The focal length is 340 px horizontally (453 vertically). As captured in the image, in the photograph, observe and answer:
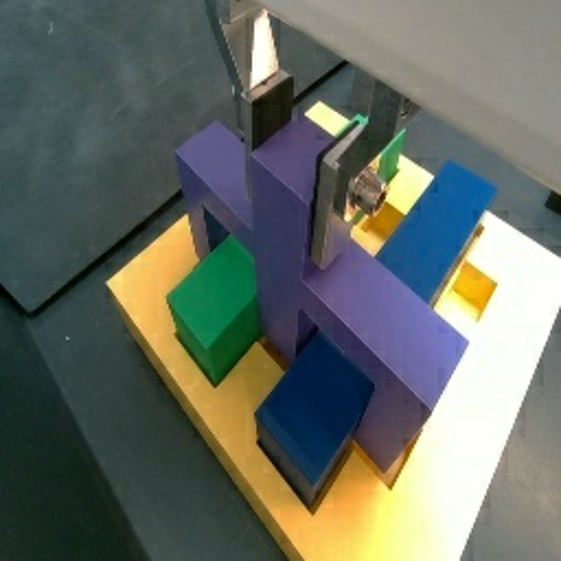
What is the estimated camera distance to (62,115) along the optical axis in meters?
0.286

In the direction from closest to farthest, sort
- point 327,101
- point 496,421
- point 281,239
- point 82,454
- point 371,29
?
point 371,29 → point 281,239 → point 496,421 → point 82,454 → point 327,101

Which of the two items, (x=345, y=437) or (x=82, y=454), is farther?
(x=82, y=454)

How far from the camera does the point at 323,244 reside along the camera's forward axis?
0.417 feet

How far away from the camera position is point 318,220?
12.3 centimetres

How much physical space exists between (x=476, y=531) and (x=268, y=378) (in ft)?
0.482

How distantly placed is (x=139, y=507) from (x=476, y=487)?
19.3 centimetres

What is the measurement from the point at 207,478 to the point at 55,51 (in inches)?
11.21

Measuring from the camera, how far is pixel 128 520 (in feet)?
0.690

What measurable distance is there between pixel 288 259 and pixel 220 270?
58 mm

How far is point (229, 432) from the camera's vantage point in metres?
0.183

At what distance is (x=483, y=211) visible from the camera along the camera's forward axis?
221mm

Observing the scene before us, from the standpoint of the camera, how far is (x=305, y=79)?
1.407ft

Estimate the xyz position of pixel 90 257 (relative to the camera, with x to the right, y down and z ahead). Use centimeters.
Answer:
(-16.1, -1.7, 30.0)

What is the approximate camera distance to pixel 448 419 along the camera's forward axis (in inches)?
7.29

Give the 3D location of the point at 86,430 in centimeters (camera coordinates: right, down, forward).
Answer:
(-13.1, 7.8, 23.8)

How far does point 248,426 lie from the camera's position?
185 mm

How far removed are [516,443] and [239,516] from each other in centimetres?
18.9

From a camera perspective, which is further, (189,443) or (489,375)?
(189,443)

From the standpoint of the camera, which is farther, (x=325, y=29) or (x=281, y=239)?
(x=281, y=239)

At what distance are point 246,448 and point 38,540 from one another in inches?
3.73

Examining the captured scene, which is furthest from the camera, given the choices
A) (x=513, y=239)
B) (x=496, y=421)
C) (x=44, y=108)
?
(x=44, y=108)

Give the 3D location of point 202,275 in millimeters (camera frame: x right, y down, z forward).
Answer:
(-40, -3, 192)
